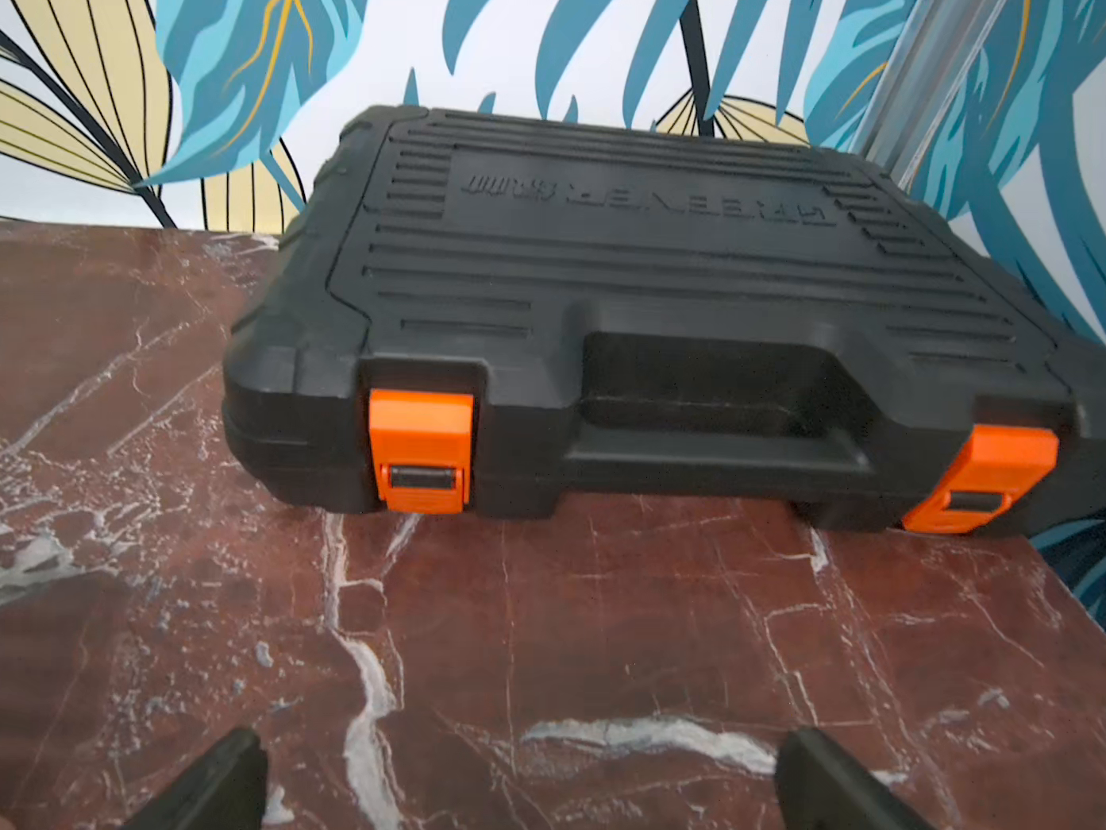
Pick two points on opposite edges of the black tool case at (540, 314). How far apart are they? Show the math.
Real size ≈ 34.3 cm
Edge pixels: (251, 305), (1069, 332)
Size in pixels = √((1069 - 251)² + (332 - 305)²) = 818 px
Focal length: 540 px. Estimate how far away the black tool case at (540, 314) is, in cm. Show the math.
Distance = focal length · real size / size in pixels = 540 · 34.3 / 818 = 22.6 cm
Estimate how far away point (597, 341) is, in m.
0.212
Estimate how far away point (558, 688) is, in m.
0.192
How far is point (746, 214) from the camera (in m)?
0.293
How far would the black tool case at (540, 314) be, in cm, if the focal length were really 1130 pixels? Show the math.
Distance = focal length · real size / size in pixels = 1130 · 34.3 / 818 = 47.4 cm
